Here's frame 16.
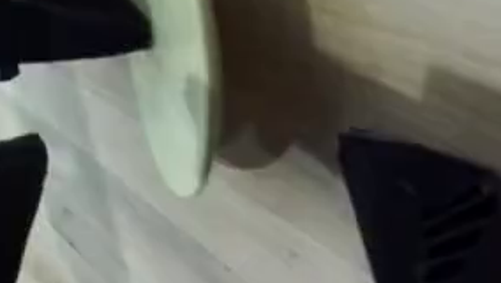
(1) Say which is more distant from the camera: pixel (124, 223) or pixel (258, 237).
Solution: pixel (124, 223)
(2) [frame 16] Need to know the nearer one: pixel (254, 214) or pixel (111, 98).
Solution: pixel (254, 214)
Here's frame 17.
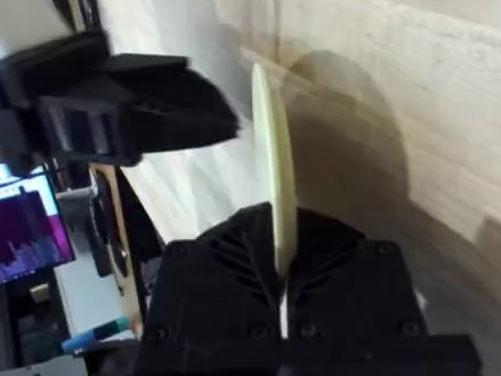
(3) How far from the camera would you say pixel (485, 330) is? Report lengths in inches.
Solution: 6.1
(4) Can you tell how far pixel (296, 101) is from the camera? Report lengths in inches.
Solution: 8.9
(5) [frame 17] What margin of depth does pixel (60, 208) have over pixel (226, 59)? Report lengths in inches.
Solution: 69.3
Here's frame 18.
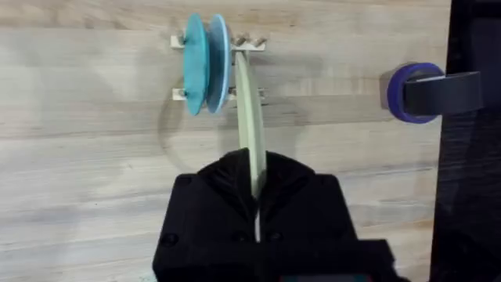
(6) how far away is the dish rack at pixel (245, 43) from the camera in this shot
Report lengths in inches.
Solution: 15.4
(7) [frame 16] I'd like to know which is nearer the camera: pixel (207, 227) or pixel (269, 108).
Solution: pixel (269, 108)
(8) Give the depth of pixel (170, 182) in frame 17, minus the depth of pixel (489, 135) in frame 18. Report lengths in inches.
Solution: -44.3
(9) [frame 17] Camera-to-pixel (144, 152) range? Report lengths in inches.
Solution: 8.9
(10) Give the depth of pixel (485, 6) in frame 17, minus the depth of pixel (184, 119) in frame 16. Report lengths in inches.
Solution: -4.7
